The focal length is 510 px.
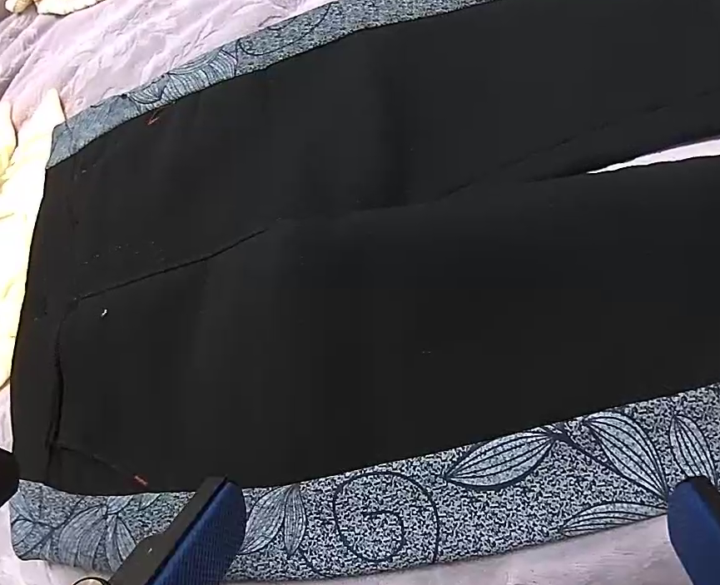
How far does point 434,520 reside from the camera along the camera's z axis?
0.222 meters

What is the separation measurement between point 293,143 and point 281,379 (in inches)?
6.66

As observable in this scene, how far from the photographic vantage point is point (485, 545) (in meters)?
0.212

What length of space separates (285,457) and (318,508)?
0.099 ft

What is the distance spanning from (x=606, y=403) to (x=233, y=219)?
9.99 inches

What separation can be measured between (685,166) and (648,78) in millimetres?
90

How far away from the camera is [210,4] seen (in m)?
0.420

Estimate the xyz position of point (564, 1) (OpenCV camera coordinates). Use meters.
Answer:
(0.137, -0.218, 0.311)

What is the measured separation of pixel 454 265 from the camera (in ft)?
0.802

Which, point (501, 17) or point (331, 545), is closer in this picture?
point (331, 545)

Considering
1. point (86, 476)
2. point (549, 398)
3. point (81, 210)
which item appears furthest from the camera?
point (81, 210)

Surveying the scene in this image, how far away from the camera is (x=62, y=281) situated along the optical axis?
0.376 m

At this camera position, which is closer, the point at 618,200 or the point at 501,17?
the point at 618,200

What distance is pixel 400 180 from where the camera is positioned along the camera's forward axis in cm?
30.4

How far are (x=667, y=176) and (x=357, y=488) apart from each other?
22.4 centimetres

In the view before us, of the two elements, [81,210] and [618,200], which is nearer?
[618,200]

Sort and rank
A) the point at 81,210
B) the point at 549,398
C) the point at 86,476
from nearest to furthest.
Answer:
1. the point at 549,398
2. the point at 86,476
3. the point at 81,210

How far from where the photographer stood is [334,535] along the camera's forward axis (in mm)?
235

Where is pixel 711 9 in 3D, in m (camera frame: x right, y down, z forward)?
(0.245, -0.222, 0.274)

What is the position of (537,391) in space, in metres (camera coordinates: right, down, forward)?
(0.078, 0.044, 0.215)

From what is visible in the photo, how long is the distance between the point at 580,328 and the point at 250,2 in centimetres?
39.0

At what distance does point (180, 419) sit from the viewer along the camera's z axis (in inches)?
10.93

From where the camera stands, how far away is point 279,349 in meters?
0.261
